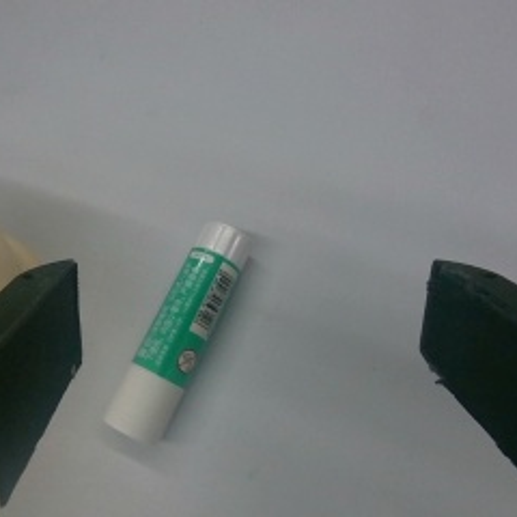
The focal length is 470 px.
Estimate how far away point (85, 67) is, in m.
0.295
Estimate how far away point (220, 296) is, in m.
0.196
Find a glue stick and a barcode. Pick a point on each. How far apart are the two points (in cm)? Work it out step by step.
Glue stick: pixel (173, 350), depth ≈ 18.6 cm
Barcode: pixel (214, 302), depth ≈ 19.4 cm
Gap in the image plane ≈ 2.4 cm
Depth gap = 19.4 − 18.6 = 0.8 cm
Straight-line distance = √(gap in the image plane² + depth gap²) = √(2.4² + 0.8²) = 2.5 cm
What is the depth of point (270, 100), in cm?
25.4
